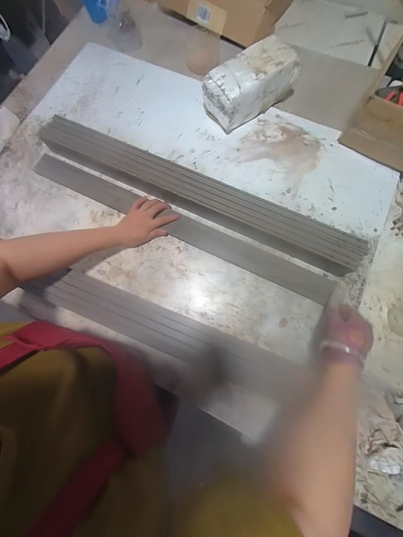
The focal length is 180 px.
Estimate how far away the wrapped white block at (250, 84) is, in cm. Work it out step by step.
Edges: (205, 110), (297, 54)
Actual size: about 29.9 cm
Apparent size = sqrt((297 - 205)^2 + (110 - 54)^2) = 108 px
Distance = focal length * actual size / apparent size = 180 * 29.9 / 108 = 49.8 cm
